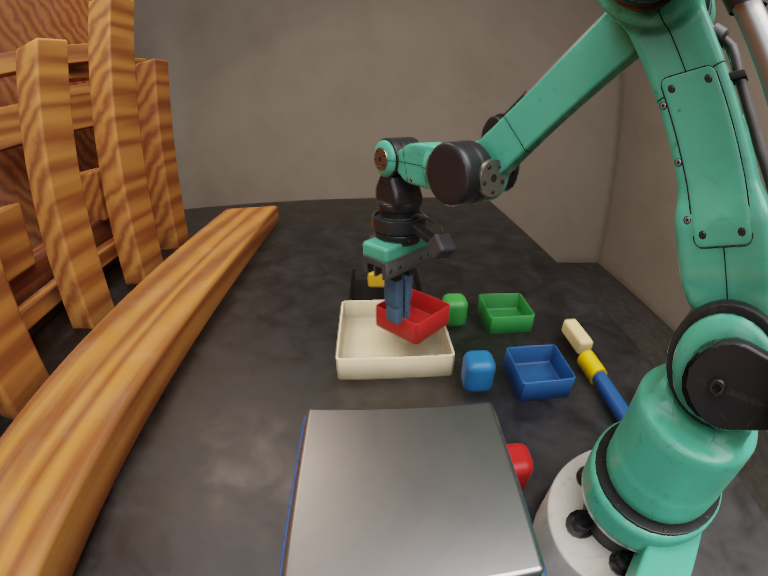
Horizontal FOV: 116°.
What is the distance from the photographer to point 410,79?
206.1cm

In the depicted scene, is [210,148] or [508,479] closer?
[508,479]

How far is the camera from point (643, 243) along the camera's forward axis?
6.756 ft

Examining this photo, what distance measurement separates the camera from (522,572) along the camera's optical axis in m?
0.122

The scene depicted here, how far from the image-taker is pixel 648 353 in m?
1.612

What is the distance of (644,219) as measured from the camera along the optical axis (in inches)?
79.85

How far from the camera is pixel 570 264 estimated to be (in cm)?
261.8

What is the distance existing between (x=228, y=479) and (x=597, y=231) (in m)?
2.911

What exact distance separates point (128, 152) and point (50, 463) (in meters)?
0.584

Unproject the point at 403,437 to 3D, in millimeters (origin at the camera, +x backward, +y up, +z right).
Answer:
(-197, -82, 11)

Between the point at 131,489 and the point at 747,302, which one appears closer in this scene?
the point at 747,302

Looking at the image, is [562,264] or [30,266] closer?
[30,266]

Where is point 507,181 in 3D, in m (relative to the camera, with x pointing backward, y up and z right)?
(-0.286, 0.086, 0.099)

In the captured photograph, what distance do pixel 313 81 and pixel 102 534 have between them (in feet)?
7.727

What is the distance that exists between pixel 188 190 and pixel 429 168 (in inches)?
99.16

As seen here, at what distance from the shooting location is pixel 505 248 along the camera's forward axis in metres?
0.830

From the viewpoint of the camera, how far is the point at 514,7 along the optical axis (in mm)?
1827

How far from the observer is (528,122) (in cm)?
23.6

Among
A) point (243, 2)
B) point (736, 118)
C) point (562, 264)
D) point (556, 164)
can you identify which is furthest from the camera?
point (562, 264)

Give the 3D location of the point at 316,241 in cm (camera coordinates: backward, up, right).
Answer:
(-87.6, 10.9, -15.9)

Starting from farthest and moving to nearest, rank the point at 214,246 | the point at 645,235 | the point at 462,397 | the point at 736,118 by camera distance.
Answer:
1. the point at 645,235
2. the point at 214,246
3. the point at 462,397
4. the point at 736,118

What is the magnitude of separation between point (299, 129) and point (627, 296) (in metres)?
2.386

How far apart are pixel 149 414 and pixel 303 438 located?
0.288 m
